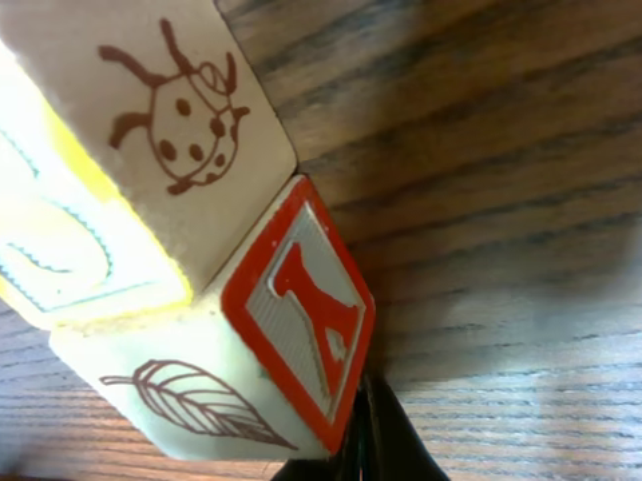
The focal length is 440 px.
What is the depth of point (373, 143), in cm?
6.4
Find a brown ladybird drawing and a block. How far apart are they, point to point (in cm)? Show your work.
Brown ladybird drawing: at (191, 119), depth ~ 5.0 cm
Block: at (226, 373), depth ~ 5.2 cm
Gap in the image plane ~ 3.0 cm
Depth gap = 5.2 - 5.0 = 0.2 cm
Straight-line distance = sqrt(gap in the image plane**2 + depth gap**2) = sqrt(3.0**2 + 0.2**2) = 3.0 cm
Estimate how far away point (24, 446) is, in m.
0.178
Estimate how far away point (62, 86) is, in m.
0.037
